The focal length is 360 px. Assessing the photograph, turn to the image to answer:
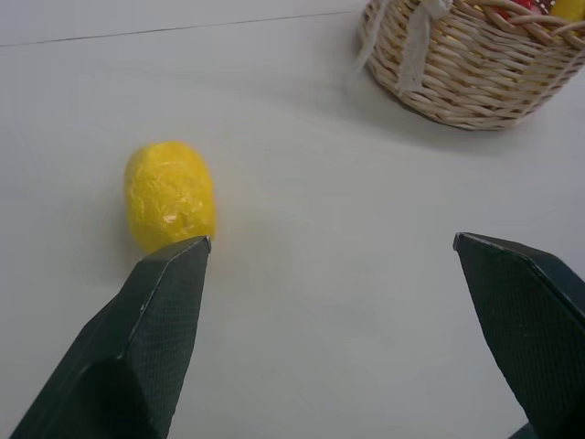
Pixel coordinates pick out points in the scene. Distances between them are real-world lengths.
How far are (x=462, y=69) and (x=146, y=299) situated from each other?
30.9cm

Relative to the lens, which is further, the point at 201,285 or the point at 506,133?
the point at 506,133

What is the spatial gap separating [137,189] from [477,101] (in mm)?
273

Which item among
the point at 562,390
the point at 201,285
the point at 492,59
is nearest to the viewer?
the point at 562,390

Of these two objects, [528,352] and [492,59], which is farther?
[492,59]

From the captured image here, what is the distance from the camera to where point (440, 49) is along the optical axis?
287mm

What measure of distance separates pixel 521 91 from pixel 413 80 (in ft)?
0.28

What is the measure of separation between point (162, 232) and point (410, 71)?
25.3 centimetres

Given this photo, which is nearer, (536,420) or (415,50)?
(536,420)

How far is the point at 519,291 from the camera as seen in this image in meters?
0.07

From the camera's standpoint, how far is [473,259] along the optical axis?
9.4 cm

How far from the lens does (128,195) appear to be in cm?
18.5

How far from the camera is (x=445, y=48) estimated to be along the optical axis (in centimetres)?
28.5

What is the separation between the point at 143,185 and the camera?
180mm

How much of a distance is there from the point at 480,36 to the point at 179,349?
301mm

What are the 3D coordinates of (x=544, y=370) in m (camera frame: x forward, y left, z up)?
(0.067, -0.047, -0.028)

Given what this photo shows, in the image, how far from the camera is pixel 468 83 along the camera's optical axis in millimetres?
293

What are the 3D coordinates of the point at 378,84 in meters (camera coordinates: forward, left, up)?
(0.350, -0.085, 0.133)

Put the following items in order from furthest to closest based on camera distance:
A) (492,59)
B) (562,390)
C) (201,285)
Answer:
(492,59), (201,285), (562,390)

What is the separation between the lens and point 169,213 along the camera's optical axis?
17.5 cm

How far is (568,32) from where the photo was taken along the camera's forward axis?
24.3cm

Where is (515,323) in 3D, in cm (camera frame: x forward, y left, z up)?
(7.5, -4.7, -2.1)
